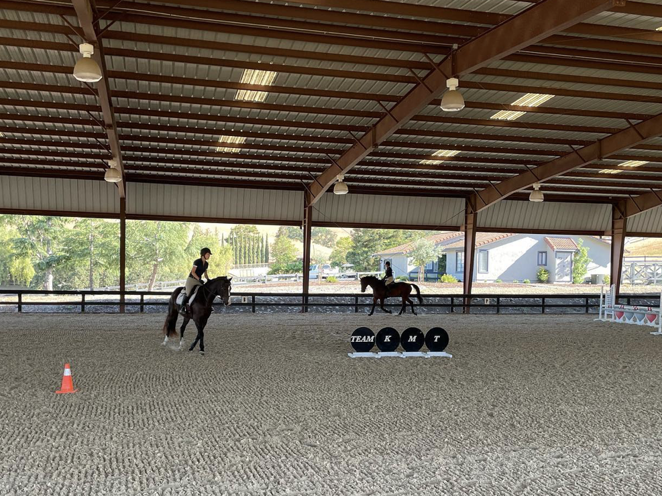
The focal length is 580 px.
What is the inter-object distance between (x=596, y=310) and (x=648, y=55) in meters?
13.5

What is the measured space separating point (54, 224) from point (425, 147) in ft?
74.5

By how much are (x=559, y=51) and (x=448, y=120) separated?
3.47 metres

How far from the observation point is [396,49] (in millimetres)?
9384

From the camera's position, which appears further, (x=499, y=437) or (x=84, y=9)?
(x=84, y=9)

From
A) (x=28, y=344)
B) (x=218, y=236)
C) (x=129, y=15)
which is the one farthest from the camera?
(x=218, y=236)

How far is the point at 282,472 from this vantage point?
4.12 metres

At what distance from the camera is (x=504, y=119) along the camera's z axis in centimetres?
1307

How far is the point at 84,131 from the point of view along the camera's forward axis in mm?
13392

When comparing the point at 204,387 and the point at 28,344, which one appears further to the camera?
the point at 28,344

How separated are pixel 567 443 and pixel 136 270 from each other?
30.6 m

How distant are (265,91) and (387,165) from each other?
6.51 metres

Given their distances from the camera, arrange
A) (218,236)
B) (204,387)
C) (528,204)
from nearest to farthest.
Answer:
(204,387) → (528,204) → (218,236)

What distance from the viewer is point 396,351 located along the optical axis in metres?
9.79

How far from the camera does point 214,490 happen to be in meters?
3.74

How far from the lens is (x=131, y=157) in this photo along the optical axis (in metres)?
15.3

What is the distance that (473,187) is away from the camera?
62.9ft

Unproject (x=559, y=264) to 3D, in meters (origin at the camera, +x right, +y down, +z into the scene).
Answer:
(13.56, 0.97, 34.57)

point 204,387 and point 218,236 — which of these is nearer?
point 204,387

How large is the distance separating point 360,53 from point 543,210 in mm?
13175

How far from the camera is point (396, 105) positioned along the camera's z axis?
1209cm

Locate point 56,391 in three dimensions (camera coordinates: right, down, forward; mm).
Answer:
(-3115, 1626, 6456)

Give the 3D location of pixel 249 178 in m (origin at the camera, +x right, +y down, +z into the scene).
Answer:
(-2.53, -2.14, 17.69)
